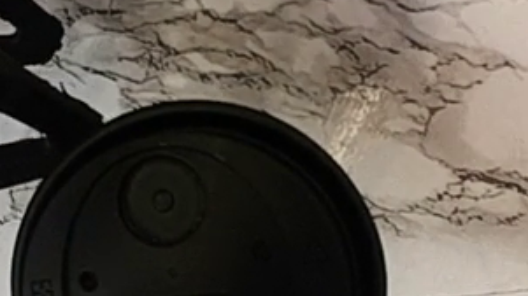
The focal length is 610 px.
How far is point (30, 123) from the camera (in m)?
0.141
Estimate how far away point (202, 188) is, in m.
0.124
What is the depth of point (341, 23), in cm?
24.6
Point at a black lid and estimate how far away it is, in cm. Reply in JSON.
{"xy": [199, 261], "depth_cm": 12.2}
